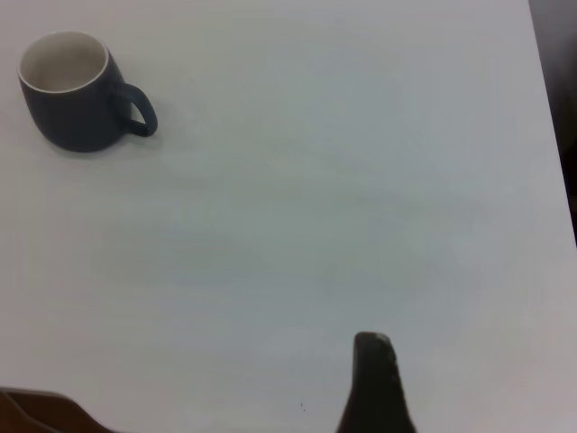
More than 40 millimeters wide: is that true of the grey cup? True or false? True.
